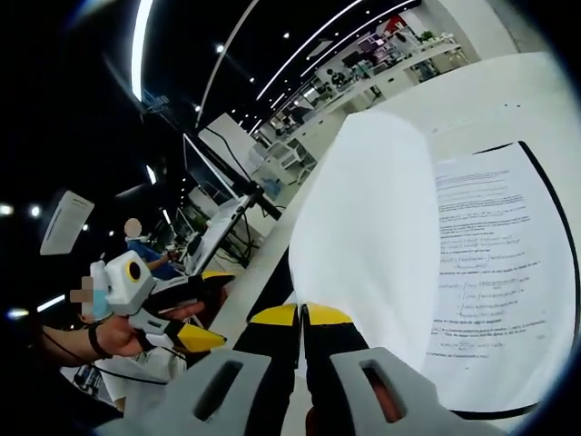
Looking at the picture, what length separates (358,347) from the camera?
6.5 centimetres

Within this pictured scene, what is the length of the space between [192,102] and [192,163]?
379.4cm

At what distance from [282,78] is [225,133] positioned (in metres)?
2.480

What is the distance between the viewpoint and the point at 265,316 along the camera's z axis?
0.092 metres

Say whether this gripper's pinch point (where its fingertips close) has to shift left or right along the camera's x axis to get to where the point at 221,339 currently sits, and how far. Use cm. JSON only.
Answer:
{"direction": "left", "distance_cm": 7.6}

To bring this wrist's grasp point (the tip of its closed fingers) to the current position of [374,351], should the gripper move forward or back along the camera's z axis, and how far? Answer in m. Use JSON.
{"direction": "back", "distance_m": 0.066}

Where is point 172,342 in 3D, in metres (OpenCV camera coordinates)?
(-0.131, 0.126, 0.139)

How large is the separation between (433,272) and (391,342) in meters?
0.075

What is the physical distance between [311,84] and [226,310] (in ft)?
19.657

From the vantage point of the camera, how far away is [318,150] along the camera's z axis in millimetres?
2738

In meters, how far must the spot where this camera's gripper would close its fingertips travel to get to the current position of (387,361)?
0.080

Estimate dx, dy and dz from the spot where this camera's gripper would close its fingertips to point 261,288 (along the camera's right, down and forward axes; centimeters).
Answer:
(-8.0, 7.8, 25.9)

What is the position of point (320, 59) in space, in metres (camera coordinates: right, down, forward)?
(0.702, -4.956, 4.259)

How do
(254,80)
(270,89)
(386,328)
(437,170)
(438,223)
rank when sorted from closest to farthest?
(386,328) → (438,223) → (437,170) → (254,80) → (270,89)

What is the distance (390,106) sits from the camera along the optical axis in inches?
24.21

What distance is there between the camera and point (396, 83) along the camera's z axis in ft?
4.777

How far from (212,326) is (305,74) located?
625.0 cm

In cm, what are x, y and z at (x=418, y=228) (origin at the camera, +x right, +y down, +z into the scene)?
(13.3, 0.7, 18.1)

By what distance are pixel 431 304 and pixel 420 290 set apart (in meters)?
0.018

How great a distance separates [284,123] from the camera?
4.952 m

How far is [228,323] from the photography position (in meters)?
0.377

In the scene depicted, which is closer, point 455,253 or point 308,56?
point 455,253

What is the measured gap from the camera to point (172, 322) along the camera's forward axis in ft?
0.508

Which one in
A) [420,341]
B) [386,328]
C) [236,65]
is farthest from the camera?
[236,65]

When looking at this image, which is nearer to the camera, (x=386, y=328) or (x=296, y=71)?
(x=386, y=328)

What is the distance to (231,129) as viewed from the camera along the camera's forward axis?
423.3cm

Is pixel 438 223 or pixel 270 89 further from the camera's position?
pixel 270 89
